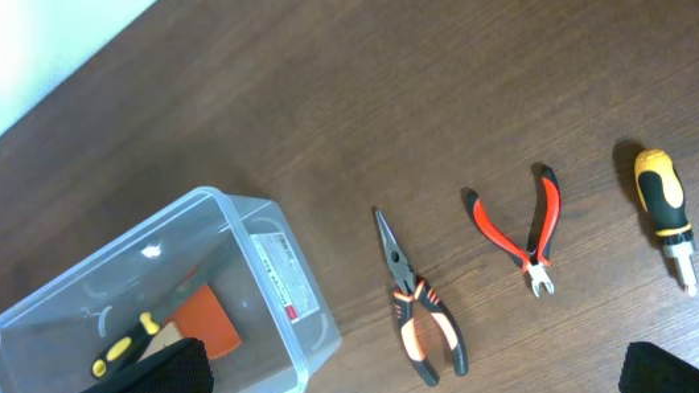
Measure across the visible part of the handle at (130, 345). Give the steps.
True size ≈ 9.0 cm
Endpoints: (96, 378), (154, 322)
Size in the image = √((154 - 96)² + (378 - 322)²) = 81 px
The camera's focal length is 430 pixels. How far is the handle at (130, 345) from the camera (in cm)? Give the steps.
Depth = focal length × true size / size in the image = 430 × 9.0 / 81 = 47.8 cm
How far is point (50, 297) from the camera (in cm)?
39.5
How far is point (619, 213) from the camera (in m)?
0.358
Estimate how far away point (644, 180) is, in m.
0.330
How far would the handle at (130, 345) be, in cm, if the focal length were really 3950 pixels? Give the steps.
Depth = focal length × true size / size in the image = 3950 × 9.0 / 81 = 438.9 cm
